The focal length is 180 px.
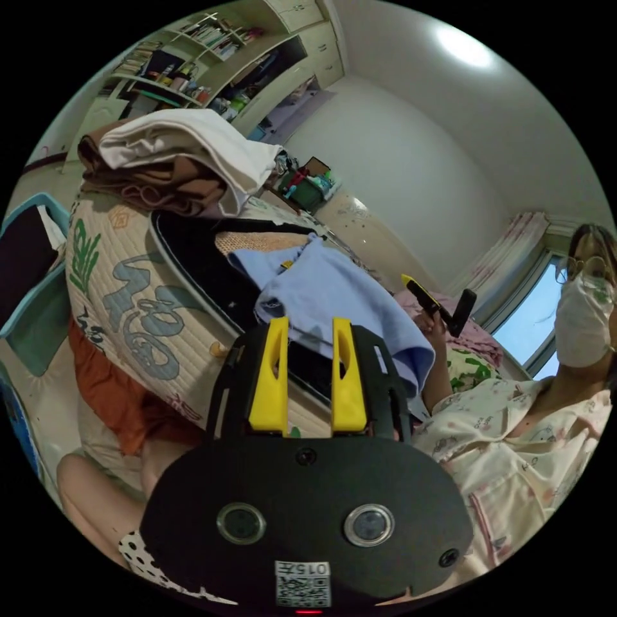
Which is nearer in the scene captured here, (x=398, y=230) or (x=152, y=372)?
(x=152, y=372)

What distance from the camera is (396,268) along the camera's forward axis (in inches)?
76.73

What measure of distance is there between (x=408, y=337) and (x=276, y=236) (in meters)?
0.34

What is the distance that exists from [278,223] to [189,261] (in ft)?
1.46

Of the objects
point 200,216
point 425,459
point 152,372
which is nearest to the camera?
point 425,459

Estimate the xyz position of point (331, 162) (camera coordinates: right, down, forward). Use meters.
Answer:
(0.247, -1.829, 1.686)

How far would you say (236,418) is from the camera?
2.38 inches

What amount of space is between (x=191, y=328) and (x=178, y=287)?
0.04 meters

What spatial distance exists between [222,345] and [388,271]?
2141 mm

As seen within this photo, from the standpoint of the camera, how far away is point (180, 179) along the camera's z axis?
115 mm

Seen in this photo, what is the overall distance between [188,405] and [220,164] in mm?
245

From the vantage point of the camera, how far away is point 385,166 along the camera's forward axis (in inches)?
62.41

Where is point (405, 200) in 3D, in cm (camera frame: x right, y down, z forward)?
(110.5, -135.0, 168.4)

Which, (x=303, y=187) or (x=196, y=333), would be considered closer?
(x=196, y=333)

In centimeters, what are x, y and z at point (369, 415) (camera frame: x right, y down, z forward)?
(2.3, 4.0, 6.3)

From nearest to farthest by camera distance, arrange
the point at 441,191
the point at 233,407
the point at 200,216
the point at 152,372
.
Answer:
the point at 233,407 < the point at 152,372 < the point at 200,216 < the point at 441,191

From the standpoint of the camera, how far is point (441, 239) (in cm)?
174.1

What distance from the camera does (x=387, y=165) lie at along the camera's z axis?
1.57m

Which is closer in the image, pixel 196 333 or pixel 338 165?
pixel 196 333

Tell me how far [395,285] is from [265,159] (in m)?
2.03

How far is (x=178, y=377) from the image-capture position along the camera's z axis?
0.472ft

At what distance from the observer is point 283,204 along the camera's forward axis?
1528mm

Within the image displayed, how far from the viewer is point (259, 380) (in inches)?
2.97
